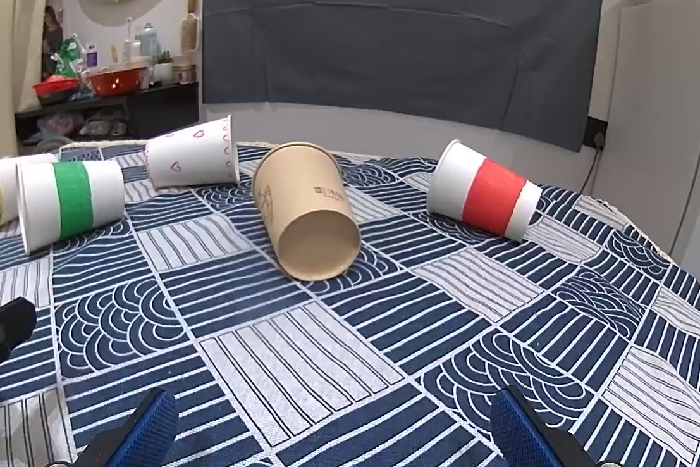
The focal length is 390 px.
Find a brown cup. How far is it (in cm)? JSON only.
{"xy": [300, 196], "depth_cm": 22.1}
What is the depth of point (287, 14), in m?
0.897
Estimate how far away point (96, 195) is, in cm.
25.9
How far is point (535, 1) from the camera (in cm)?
71.1
